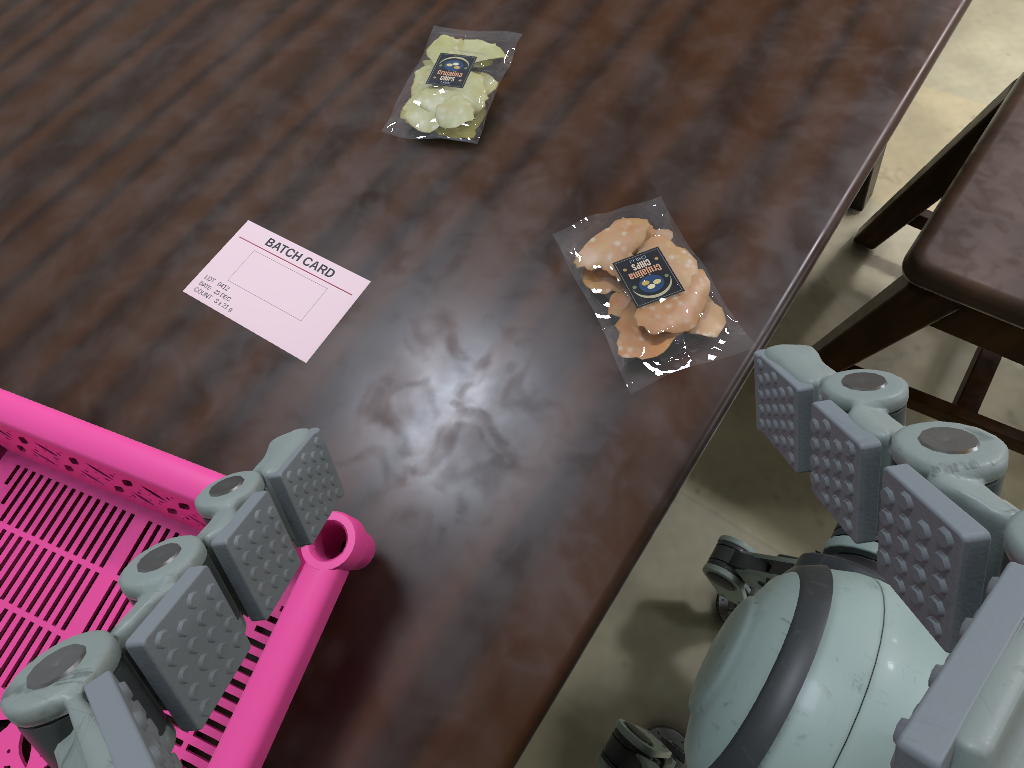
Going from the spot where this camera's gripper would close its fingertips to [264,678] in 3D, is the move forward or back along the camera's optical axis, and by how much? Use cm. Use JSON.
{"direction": "forward", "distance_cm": 9.8}

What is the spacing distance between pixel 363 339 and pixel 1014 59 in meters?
1.928

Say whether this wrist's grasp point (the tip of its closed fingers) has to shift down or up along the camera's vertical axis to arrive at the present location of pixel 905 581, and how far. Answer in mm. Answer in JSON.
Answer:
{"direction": "down", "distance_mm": 20}

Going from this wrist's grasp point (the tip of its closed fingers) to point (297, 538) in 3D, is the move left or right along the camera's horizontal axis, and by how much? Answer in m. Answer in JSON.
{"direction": "left", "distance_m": 0.060}

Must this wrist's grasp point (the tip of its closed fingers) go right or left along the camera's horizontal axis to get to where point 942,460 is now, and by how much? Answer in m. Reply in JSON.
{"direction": "right", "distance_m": 0.061}

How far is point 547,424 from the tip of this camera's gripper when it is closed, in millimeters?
198

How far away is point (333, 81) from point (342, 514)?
415 mm

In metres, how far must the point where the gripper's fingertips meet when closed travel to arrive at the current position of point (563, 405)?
0.202

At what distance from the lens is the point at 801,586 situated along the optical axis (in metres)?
0.455

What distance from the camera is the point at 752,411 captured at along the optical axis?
1.115m

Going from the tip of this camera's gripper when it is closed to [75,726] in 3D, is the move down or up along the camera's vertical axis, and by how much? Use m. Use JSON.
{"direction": "down", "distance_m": 0.035}

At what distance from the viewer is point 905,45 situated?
17.51 inches

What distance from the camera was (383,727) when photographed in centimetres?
28.7

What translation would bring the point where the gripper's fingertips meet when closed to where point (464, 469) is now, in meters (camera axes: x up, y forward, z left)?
(-0.042, 0.190, 0.035)

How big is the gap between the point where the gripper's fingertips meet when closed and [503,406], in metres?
0.205

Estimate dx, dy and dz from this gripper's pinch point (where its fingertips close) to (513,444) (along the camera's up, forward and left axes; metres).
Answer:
(-0.026, 0.193, 0.005)

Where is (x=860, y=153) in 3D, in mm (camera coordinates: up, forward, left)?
(171, 406, -259)

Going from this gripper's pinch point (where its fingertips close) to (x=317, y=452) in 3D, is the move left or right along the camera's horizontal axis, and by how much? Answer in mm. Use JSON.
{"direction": "left", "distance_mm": 59}

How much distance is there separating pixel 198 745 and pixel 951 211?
38.56 inches

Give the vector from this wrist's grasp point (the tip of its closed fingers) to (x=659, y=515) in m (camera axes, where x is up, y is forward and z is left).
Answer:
(-0.065, 0.169, -0.080)
